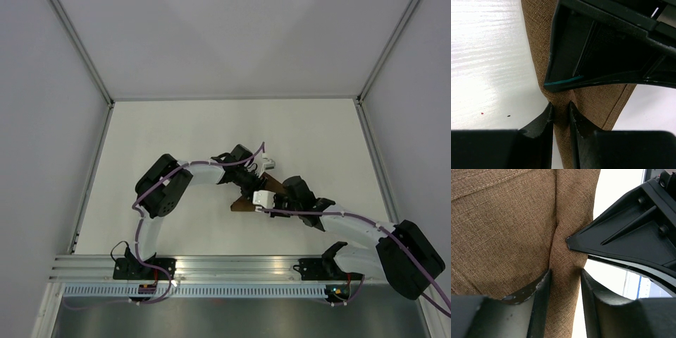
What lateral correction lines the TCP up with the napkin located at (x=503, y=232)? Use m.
0.049 meters left, roughly.
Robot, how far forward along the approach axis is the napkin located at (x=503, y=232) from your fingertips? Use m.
Roughly 0.009 meters.
